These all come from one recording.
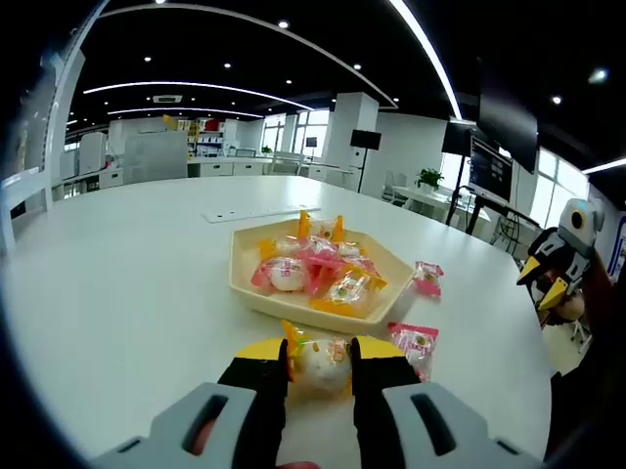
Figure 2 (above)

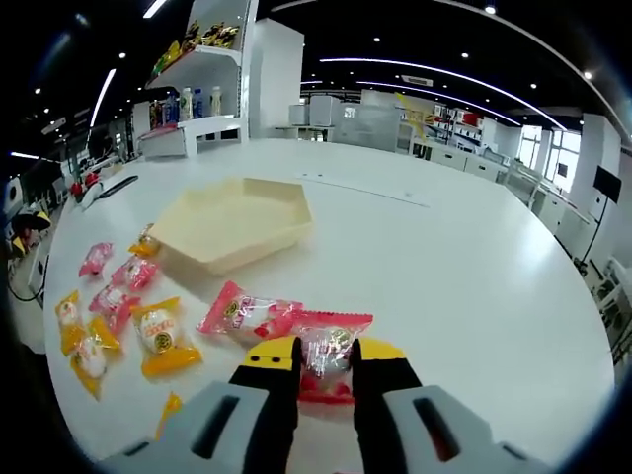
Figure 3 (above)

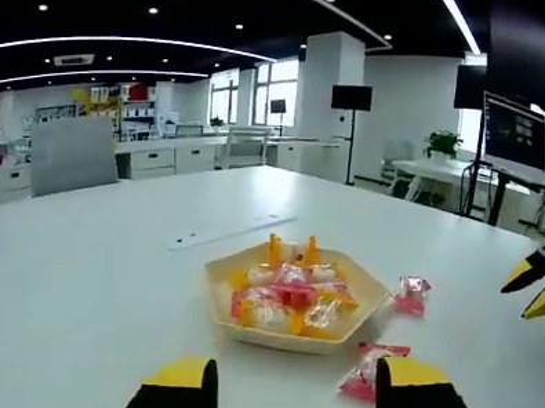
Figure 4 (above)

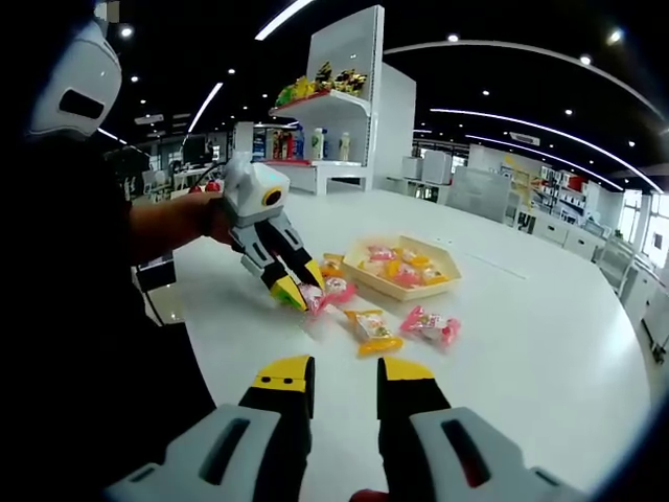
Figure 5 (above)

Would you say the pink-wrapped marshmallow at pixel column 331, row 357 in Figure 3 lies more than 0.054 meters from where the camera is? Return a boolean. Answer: True
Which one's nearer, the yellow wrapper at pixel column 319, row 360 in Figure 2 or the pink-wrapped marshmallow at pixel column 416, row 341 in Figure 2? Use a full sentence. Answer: From the camera's viewpoint, the closer of the yellow wrapper at pixel column 319, row 360 in Figure 2 and the pink-wrapped marshmallow at pixel column 416, row 341 in Figure 2 is the yellow wrapper.
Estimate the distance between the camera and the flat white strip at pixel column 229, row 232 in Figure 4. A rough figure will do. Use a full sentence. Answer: Judging by eye, the flat white strip at pixel column 229, row 232 in Figure 4 is 0.55 meters from the camera.
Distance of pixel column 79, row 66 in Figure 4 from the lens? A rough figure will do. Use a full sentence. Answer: Pixel column 79, row 66 in Figure 4 lies at roughly 5.02 meters from the camera.
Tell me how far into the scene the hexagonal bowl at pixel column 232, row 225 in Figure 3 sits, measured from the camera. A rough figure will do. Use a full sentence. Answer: The distance between the lens and the hexagonal bowl at pixel column 232, row 225 in Figure 3 is 0.25 meters.
